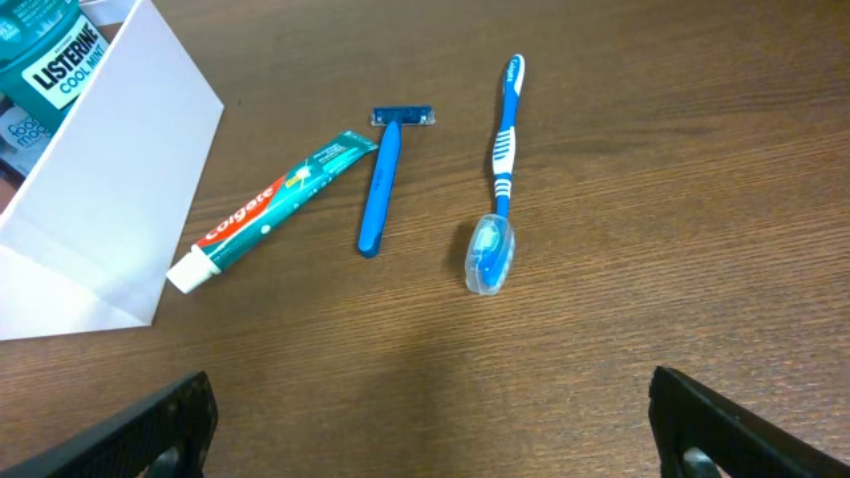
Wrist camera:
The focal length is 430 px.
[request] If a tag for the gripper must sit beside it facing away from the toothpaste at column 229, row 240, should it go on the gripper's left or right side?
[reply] right
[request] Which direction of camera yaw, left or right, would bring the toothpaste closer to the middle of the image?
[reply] left
